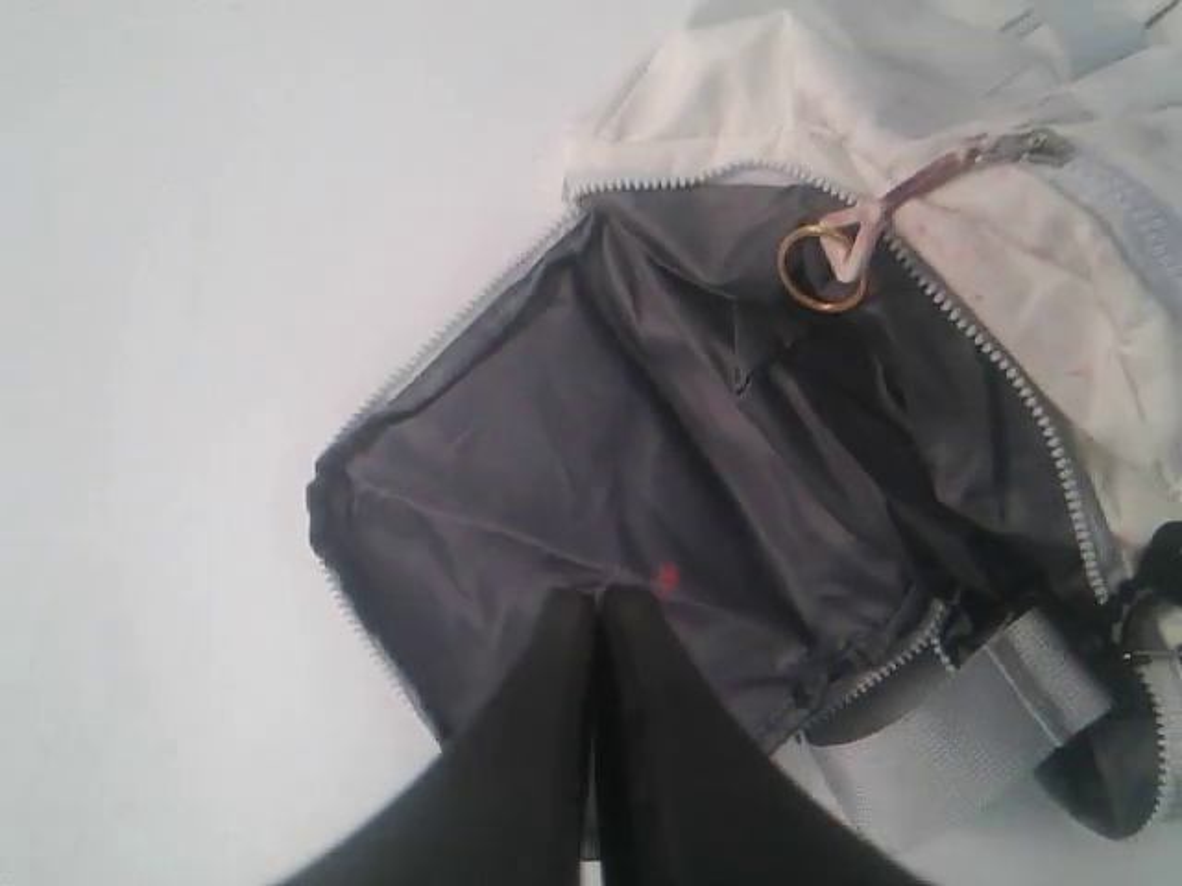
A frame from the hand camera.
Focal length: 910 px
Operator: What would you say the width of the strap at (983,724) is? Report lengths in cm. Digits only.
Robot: 4.9
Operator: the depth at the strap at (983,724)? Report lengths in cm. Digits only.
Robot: 29.2
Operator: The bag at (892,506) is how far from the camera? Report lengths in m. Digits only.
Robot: 0.319
